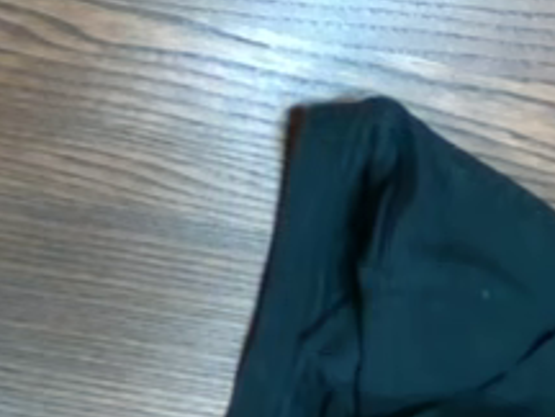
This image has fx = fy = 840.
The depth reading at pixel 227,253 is 31.4cm.
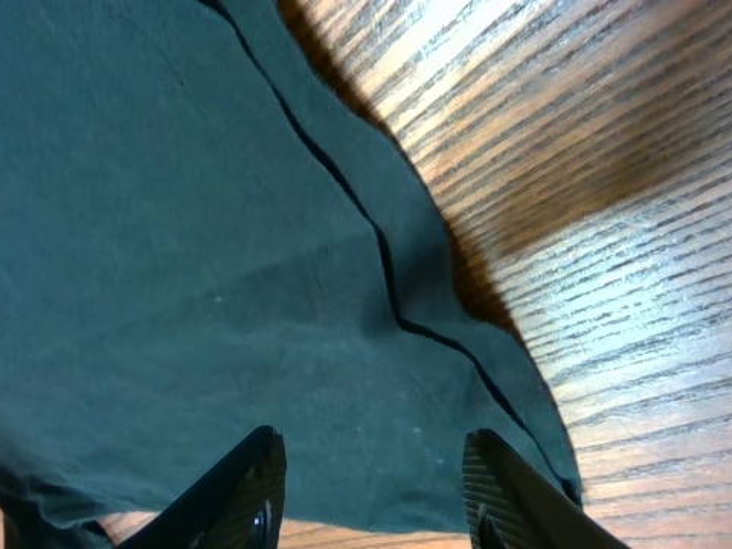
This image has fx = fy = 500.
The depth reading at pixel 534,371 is 12.6cm.
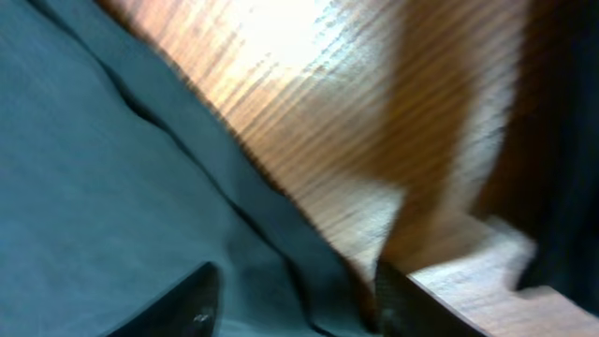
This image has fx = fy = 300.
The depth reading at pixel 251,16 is 6.7cm.
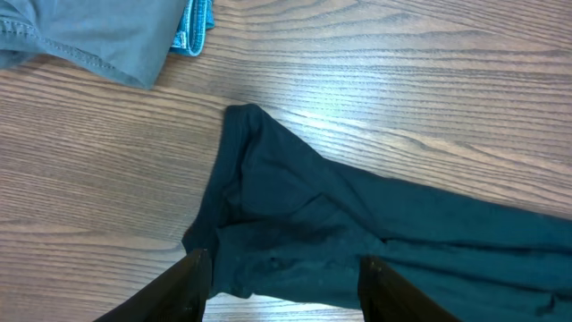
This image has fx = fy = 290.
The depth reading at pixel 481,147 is 32.6cm.
